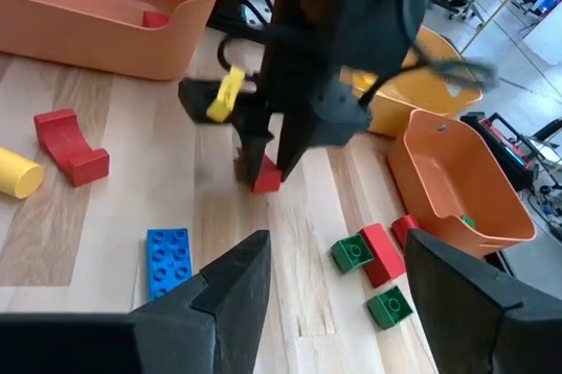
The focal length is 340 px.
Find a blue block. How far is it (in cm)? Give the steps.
Pixel: (169, 259)
Opposite edges: (148, 265), (190, 263)
Apparent span = sqrt((190 - 148)^2 + (265 - 263)^2) = 42 px
Physical span ≈ 3.1 cm
Distance = focal length * physical span / apparent span = 340 * 3.1 / 42 = 25.1 cm
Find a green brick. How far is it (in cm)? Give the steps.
Pixel: (387, 305)
Opposite edges: (381, 294), (397, 322)
Apparent span = sqrt((397 - 381)^2 + (322 - 294)^2) = 32 px
Physical span ≈ 3.2 cm
Distance = focal length * physical span / apparent span = 340 * 3.2 / 32 = 34.0 cm
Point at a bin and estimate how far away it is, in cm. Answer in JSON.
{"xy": [452, 184], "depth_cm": 53.9}
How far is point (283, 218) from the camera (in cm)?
36.8
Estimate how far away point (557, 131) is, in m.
3.11
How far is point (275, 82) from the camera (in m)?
0.28
